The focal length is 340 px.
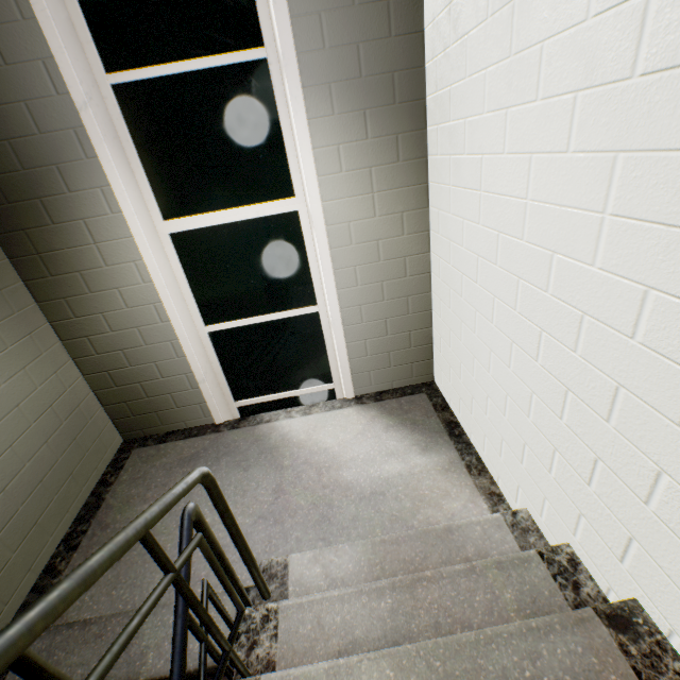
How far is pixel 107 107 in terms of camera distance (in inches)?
85.4

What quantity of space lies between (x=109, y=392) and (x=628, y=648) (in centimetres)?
351

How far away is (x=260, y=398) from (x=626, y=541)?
281 cm

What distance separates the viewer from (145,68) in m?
2.11

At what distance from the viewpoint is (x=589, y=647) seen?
1105mm

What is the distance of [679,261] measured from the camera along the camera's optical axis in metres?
0.84

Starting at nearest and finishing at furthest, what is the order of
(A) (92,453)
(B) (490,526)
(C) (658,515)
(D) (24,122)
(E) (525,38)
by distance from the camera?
(C) (658,515)
(E) (525,38)
(B) (490,526)
(D) (24,122)
(A) (92,453)

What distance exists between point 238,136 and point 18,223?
1585 mm

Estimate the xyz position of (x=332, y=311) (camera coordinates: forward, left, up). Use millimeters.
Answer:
(2797, 66, 232)

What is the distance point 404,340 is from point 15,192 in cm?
295

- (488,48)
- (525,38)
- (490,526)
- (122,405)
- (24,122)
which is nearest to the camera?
(525,38)

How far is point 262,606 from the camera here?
4.96 feet

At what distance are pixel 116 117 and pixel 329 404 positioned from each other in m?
2.65

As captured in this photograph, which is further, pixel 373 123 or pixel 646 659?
pixel 373 123

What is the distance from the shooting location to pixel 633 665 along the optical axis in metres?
1.05

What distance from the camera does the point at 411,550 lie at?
1.78 meters

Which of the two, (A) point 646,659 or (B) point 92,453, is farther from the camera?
(B) point 92,453

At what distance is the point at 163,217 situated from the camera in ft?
8.29

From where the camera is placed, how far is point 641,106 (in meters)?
0.86

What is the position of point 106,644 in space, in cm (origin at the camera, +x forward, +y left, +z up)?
(178, 122, -160)

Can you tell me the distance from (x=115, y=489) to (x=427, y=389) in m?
2.74

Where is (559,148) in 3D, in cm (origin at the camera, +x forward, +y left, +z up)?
(116, -75, 65)

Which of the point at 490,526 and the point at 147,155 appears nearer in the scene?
the point at 490,526
